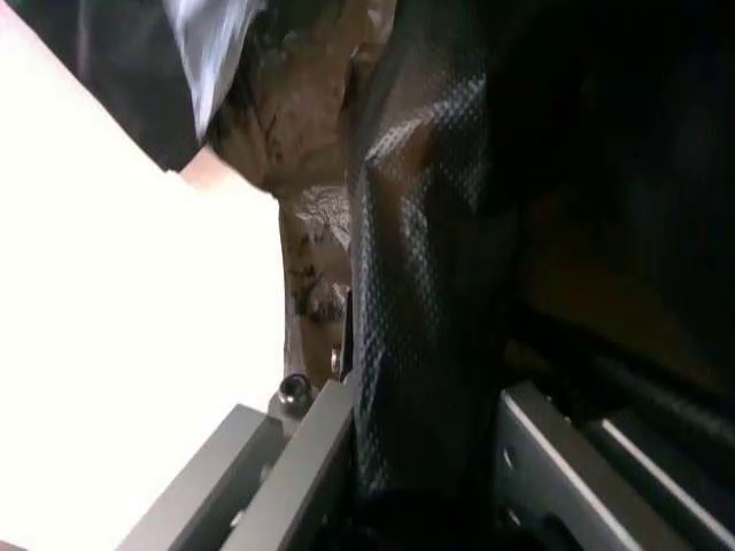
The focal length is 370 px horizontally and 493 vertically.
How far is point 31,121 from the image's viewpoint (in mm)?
280

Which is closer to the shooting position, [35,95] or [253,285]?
[35,95]

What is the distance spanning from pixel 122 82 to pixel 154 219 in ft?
0.32

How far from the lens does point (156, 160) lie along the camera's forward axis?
0.31 metres

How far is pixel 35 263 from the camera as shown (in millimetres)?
320

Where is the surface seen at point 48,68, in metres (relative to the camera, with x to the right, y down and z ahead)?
(-0.236, -0.117, 0.272)

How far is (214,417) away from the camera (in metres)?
0.46

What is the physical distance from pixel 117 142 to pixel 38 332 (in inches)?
6.44

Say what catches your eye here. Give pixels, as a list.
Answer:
- textured black bag [425, 297]

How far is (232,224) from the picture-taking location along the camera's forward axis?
36.9 centimetres

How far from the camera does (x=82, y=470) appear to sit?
421 mm

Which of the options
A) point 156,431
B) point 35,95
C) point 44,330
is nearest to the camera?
point 35,95

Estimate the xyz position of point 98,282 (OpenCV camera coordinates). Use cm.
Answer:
(-25.3, 0.3, 34.6)

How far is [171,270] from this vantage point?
1.202ft

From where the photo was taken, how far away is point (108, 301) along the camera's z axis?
357 mm

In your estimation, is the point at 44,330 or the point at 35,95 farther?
the point at 44,330

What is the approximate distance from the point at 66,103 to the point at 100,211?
0.07 m

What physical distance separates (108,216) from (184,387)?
0.17 m
